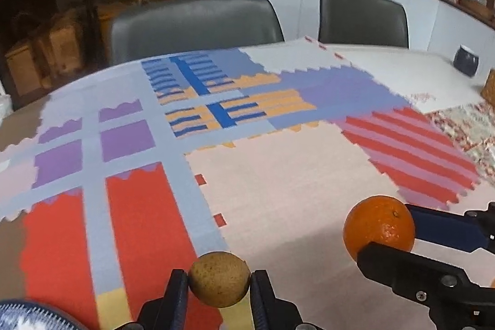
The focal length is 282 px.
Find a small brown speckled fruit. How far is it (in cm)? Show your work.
Location: (220, 279)
Opposite edges: (207, 304), (232, 253)
Size in the image = sqrt((232 - 207)^2 + (304 - 253)^2) = 57 px
Physical size ≈ 2.5 cm
Depth = focal length * physical size / size in the image = 282 * 2.5 / 57 = 12.4 cm
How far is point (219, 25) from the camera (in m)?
0.480
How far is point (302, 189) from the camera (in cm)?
25.3
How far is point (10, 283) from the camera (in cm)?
19.2
